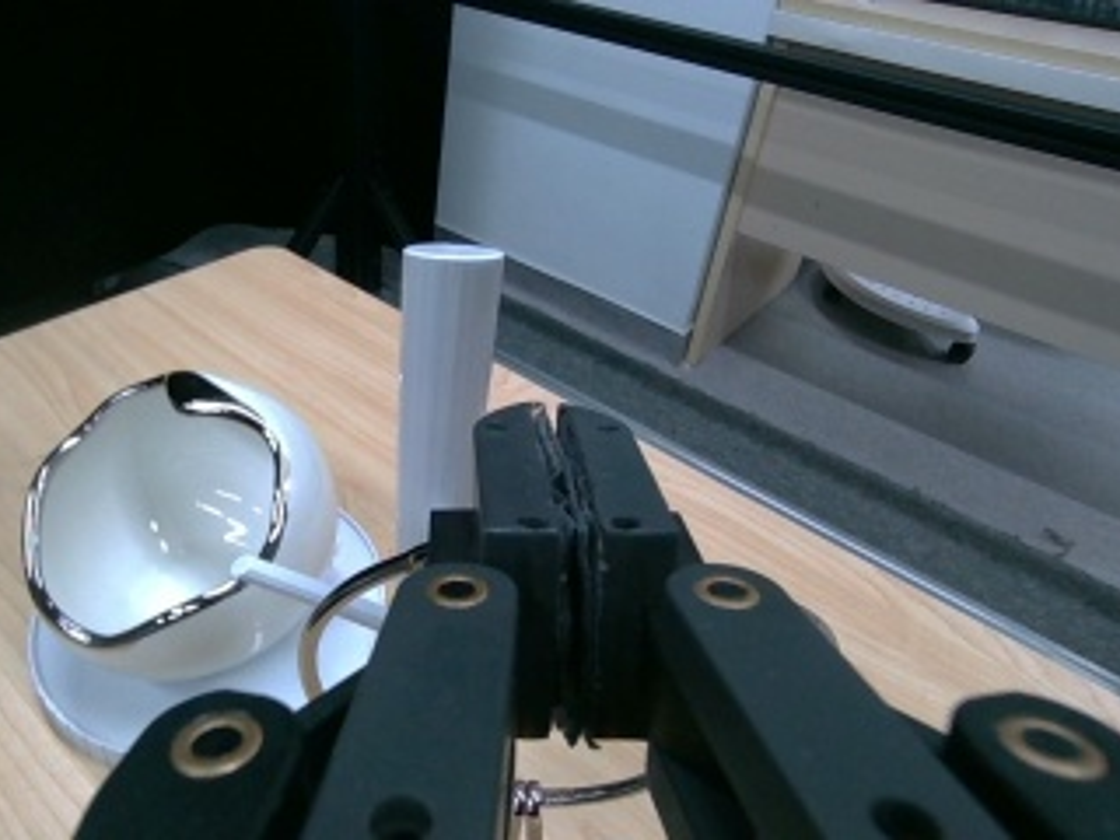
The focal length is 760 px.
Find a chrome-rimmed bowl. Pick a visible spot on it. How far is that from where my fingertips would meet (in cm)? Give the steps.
Where the fingertips would meet: at (538, 463), depth ≈ 11.2 cm
Chrome-rimmed bowl: at (183, 484), depth ≈ 38.1 cm
Ahead = object depth − fingertip depth = 38.1 − 11.2 = 26.9 cm
Right of the fingertips ≈ -15.6 cm
Down from the fingertips ≈ 2.6 cm
Straight-line distance = √(ahead² + right² + down²) = √(26.9² + (-15.6)² + 2.6²) = 31.2 cm
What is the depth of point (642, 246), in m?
1.621
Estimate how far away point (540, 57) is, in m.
1.556
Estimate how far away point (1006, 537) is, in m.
1.349
